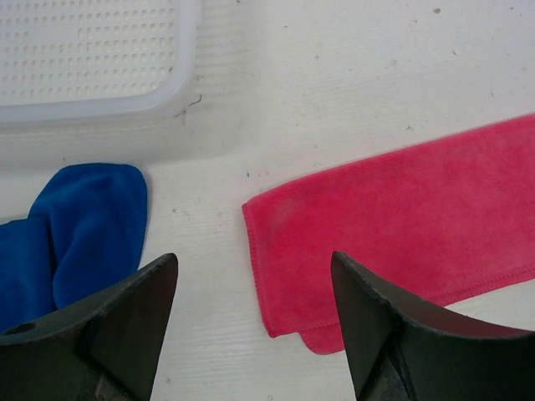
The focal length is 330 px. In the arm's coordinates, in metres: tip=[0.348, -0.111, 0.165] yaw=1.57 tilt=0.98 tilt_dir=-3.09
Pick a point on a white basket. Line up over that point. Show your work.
White basket: at (80, 58)
Going straight down, the gripper lands at: (273, 252)
Gap right in the image ≈ -0.196 m
Gap up in the image ≈ 0.195 m
Image right, in the arm's axes = (cos(yaw), sin(yaw)) = (cos(1.57), sin(1.57)) = (0.001, 1.000)
Image up, in the arm's axes = (-sin(yaw), cos(yaw)) = (-1.000, 0.001)
Move = gap right × image right + gap up × image up = -0.196 × (0.001, 1.000) + 0.195 × (-1.000, 0.001) = (-0.195, -0.196) m
Target = tip + move = (0.348, -0.111) + (-0.195, -0.196) = (0.153, -0.307) m
Distance to move = √((-0.195)² + (-0.196)²) = 0.276 m
Already lined up (within 0.02 m)? 0.276 ≥ 0.02, so no
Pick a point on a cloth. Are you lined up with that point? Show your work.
Cloth: at (435, 215)
Going straight down, the gripper lands at: (273, 252)
Gap right in the image ≈ 0.147 m
Gap up in the image ≈ 0.033 m
Image right, in the arm's axes = (cos(yaw), sin(yaw)) = (cos(1.57), sin(1.57)) = (0.001, 1.000)
Image up, in the arm's axes = (-sin(yaw), cos(yaw)) = (-1.000, 0.001)
Move = gap right × image right + gap up × image up = 0.147 × (0.001, 1.000) + 0.033 × (-1.000, 0.001) = (-0.033, 0.147) m
Target = tip + move = (0.348, -0.111) + (-0.033, 0.147) = (0.315, 0.036) m
Distance to move = √((-0.033)² + 0.147²) = 0.151 m
Lined up (within 0.02 m)? 0.151 ≥ 0.02, so no
